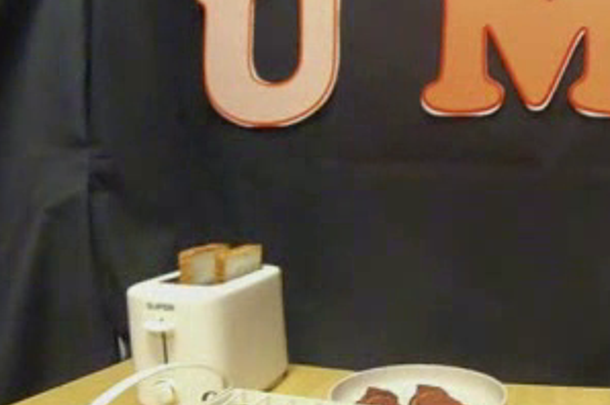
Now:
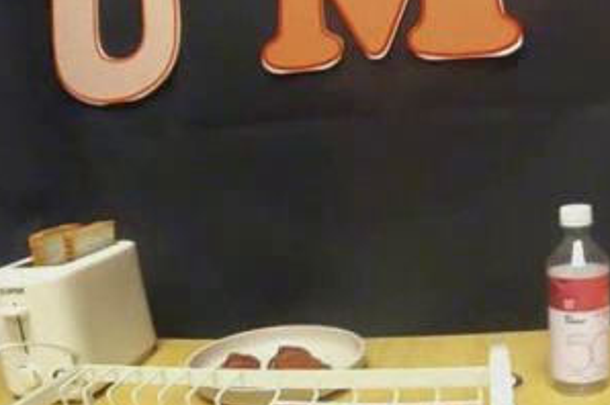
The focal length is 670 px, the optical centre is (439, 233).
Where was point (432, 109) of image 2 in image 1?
[588, 164]
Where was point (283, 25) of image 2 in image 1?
[445, 67]
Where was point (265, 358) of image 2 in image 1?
[404, 396]
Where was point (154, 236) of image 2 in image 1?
[291, 262]
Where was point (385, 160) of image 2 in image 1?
[538, 209]
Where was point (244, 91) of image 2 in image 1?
[398, 128]
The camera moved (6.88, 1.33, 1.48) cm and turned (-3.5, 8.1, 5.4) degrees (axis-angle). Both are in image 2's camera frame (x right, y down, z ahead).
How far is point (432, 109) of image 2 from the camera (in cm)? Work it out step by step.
In image 1: (588, 164)
Lens distortion: too large to triangulate
Depth by eye: about 83.4 cm
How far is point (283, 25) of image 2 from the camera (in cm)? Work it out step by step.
In image 1: (445, 67)
Lens distortion: too large to triangulate
Depth by eye: about 84.3 cm
